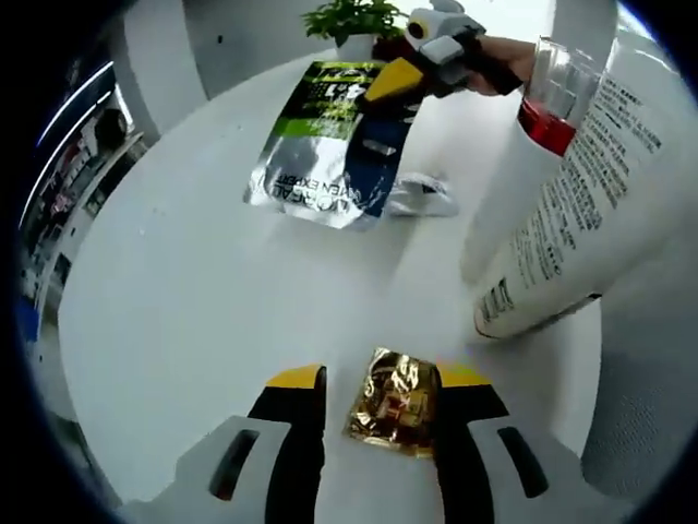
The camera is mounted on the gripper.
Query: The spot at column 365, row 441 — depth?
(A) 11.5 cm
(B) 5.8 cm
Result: (A) 11.5 cm
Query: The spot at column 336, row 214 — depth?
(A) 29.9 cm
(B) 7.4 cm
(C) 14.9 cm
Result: (C) 14.9 cm
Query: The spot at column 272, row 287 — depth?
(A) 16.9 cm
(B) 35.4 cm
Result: (A) 16.9 cm
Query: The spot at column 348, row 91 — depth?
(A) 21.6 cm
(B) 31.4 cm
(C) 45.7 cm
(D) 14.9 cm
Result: (D) 14.9 cm
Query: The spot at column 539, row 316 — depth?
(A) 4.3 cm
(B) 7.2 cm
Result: (B) 7.2 cm
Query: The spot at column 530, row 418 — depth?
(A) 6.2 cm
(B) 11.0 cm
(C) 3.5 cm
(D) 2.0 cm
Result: (B) 11.0 cm
